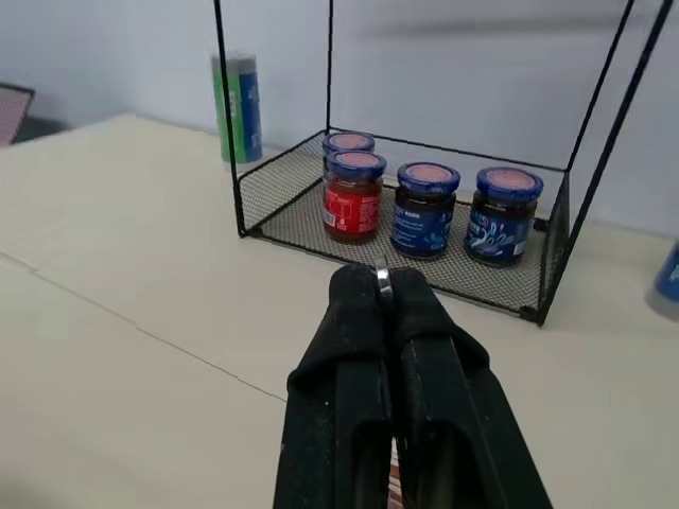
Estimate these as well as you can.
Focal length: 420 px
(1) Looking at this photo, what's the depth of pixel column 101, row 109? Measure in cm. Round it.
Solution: 79
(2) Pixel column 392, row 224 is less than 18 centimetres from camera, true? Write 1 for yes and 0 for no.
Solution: 0
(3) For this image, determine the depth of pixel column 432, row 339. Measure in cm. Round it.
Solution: 7
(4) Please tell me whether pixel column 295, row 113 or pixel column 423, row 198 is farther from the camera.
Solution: pixel column 295, row 113
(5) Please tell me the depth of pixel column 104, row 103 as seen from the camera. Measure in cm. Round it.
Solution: 78
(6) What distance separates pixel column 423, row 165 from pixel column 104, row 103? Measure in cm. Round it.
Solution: 68
